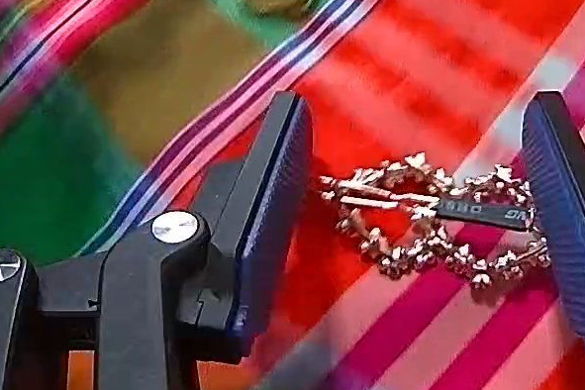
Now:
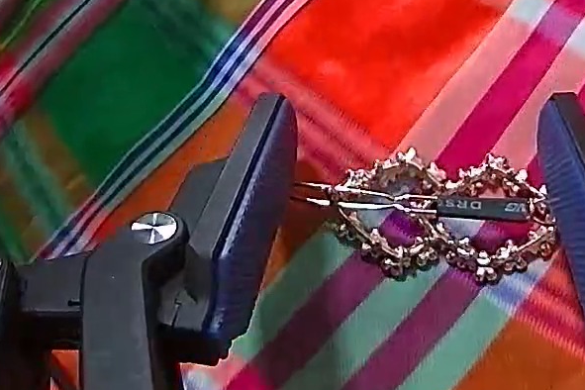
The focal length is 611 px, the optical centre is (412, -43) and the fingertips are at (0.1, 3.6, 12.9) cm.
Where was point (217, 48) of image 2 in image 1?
[124, 185]
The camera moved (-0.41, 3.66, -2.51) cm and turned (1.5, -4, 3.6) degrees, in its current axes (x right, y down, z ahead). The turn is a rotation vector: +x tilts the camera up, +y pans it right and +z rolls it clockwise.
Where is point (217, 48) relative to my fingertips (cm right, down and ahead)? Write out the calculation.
Match in image 1: (124, 185)
Lens distortion: too large to triangulate
Depth by eye: about 15.1 cm
Right of the camera: about -5.0 cm
Down from the camera: about 2.3 cm
Offset = (right, down, depth) - fingertips = (-5.0, 2.3, 15.1) - (0.1, 3.6, 12.9) = (-5.1, -1.3, 2.2) cm
Between the fingers? no
